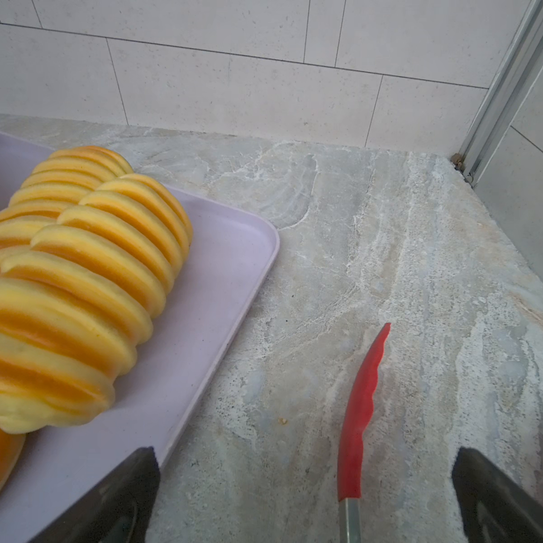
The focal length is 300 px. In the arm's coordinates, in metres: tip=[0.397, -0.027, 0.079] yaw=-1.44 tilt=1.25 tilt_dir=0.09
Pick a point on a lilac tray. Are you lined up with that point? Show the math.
Lilac tray: at (66, 459)
Spot straight below the gripper: (283, 515)
Offset right in the picture ≈ -0.102 m
Offset up in the picture ≈ 0.017 m
Picture right, in the arm's axes = (cos(yaw), sin(yaw)) = (cos(-1.44), sin(-1.44)) = (0.130, -0.991)
Picture up, in the arm's axes = (-sin(yaw), cos(yaw)) = (0.991, 0.130)
Move = offset right * picture right + offset up * picture up = -0.102 * (0.130, -0.991) + 0.017 * (0.991, 0.130) = (0.004, 0.103) m
Target = tip + move = (0.397, -0.027) + (0.004, 0.103) = (0.401, 0.076) m
Distance to move = sqrt(0.004^2 + 0.103^2) = 0.103 m
Lined up (within 0.02 m)? 0.103 >= 0.02, so no
